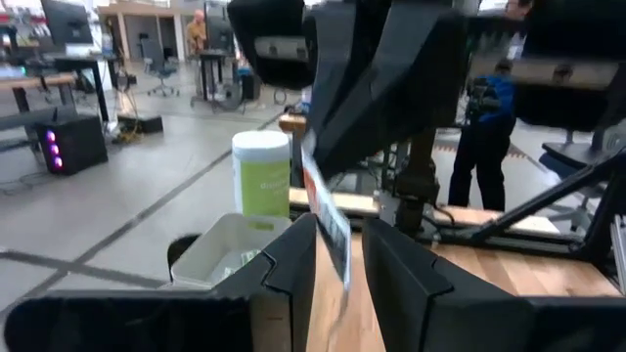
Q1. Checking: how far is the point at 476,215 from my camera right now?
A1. 0.8m

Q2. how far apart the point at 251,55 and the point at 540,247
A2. 0.7m

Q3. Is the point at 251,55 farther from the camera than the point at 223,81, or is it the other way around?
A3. the point at 223,81

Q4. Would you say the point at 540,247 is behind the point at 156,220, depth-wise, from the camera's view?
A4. nope

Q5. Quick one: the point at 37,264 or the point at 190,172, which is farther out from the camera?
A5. the point at 190,172

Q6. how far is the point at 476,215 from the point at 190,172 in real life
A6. 3.0m

